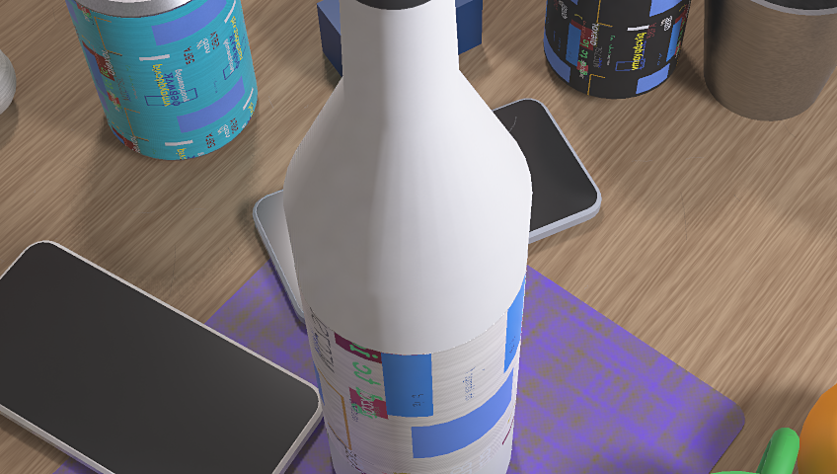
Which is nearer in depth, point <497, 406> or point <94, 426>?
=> Point <497, 406>.
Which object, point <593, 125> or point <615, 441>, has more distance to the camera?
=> Point <593, 125>.
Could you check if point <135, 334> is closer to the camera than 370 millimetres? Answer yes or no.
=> No.
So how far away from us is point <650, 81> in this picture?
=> Approximately 663 millimetres.
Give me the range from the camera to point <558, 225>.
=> Approximately 628 millimetres.
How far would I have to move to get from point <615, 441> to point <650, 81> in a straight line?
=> Approximately 182 millimetres.
